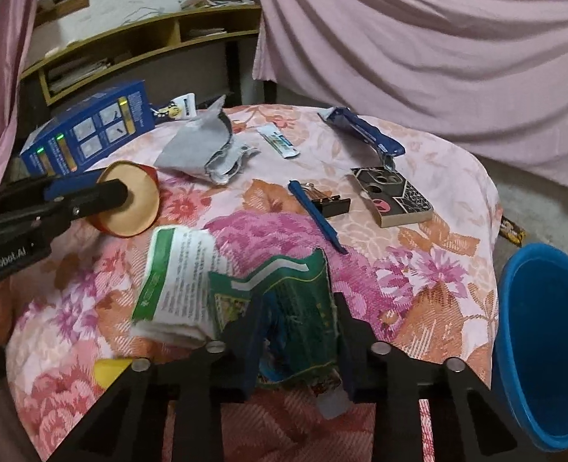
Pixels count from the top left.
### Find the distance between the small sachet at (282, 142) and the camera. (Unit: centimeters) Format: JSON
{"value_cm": 26.4}

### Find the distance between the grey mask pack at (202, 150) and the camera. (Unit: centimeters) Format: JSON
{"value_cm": 17.9}

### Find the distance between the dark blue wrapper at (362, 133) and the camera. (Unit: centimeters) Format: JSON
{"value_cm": 21.9}

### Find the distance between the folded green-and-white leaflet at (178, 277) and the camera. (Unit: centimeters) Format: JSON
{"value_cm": 11.7}

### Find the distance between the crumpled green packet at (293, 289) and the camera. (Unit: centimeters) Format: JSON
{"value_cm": 11.3}

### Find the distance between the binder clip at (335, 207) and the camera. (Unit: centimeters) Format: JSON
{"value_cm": 17.1}

